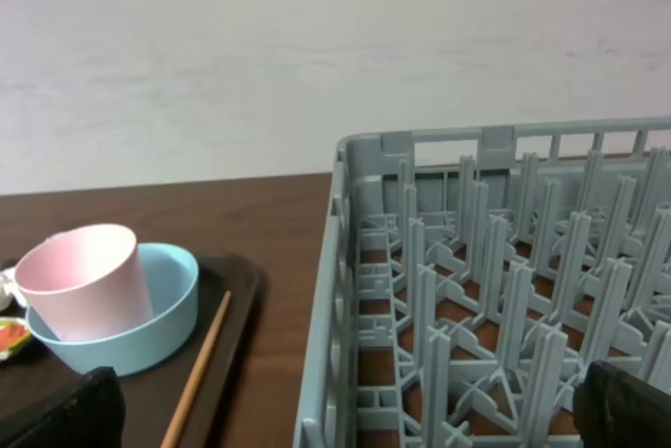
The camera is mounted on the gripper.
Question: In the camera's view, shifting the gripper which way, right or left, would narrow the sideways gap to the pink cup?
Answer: left

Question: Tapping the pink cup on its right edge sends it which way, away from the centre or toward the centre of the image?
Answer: away from the centre

